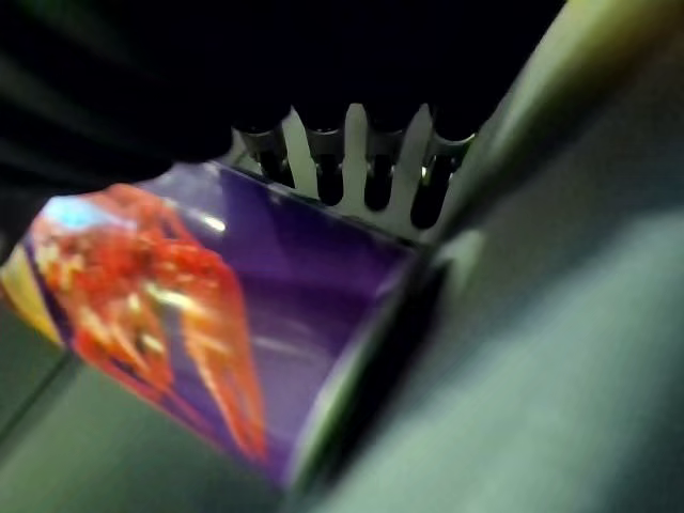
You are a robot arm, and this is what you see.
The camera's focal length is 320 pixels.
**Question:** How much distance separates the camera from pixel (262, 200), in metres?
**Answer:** 0.115 metres

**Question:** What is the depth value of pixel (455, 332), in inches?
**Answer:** 3.3 inches

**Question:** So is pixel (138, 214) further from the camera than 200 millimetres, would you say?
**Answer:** no

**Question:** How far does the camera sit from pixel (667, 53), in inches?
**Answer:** 2.5 inches

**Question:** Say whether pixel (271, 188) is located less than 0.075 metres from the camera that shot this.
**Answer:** no

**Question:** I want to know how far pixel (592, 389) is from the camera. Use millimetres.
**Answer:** 50 millimetres

